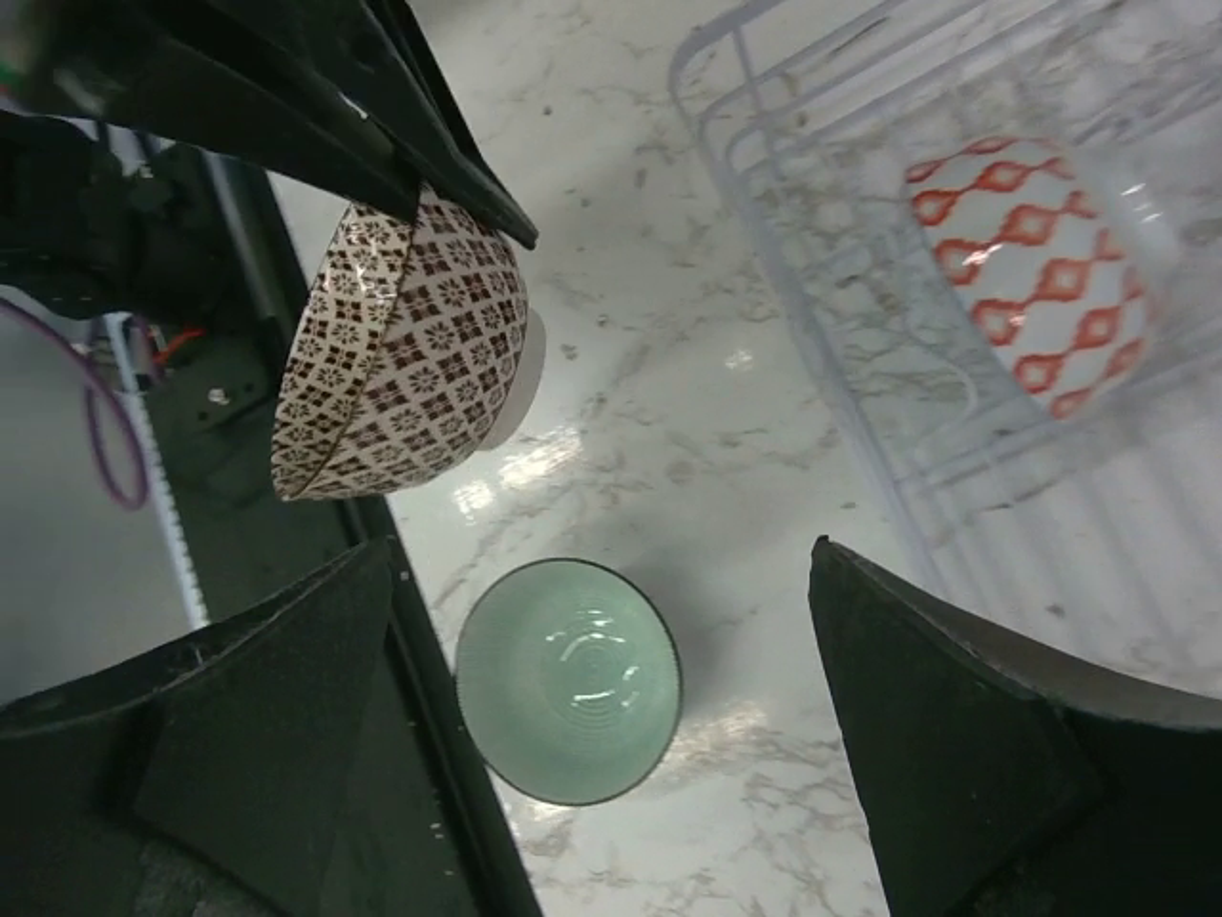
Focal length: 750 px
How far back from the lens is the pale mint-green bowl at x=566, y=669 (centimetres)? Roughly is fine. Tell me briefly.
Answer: About 38 cm.
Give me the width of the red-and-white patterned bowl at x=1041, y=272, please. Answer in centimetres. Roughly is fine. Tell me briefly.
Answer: About 5 cm, judging by the image.
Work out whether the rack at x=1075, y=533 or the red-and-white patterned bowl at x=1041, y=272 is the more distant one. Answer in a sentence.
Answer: The rack is more distant.
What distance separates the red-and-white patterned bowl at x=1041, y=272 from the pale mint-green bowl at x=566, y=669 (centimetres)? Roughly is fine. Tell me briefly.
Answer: Best guess: 27 cm.
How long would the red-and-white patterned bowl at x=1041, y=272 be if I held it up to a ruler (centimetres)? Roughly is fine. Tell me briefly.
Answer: Best guess, 10 cm.
